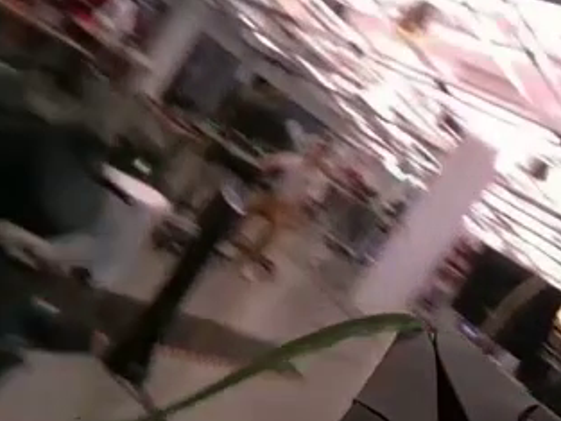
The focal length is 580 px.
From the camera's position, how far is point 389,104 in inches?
177.27

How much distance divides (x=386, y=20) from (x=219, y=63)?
127.3 centimetres

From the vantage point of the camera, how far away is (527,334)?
9.227ft

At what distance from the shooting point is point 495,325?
2914 mm

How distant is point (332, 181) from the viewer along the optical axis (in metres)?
4.568

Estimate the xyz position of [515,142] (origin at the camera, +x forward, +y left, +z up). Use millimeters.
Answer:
(4169, -1749, 514)

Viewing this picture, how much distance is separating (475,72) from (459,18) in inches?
15.15

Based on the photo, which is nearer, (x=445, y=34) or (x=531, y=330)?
(x=531, y=330)

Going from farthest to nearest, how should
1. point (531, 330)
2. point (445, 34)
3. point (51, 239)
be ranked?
point (445, 34) > point (531, 330) > point (51, 239)

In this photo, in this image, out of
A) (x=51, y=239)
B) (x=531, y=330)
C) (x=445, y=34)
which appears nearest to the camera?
(x=51, y=239)

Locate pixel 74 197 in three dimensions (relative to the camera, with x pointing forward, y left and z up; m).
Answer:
(0.412, 0.134, 0.007)

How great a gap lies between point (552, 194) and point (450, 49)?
1271 millimetres

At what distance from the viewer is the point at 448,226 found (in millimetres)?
4296

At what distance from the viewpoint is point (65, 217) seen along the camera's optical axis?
408 millimetres

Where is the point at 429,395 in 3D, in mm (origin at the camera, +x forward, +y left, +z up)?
(74, -20, -25)

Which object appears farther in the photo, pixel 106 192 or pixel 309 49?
pixel 309 49

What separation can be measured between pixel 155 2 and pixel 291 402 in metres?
2.805

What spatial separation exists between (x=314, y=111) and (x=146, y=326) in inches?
89.82

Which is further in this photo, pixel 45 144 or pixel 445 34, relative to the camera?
pixel 445 34

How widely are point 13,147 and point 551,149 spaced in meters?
4.239

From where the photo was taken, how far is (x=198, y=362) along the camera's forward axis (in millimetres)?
3356

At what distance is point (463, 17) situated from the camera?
3899mm

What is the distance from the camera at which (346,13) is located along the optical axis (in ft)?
14.542
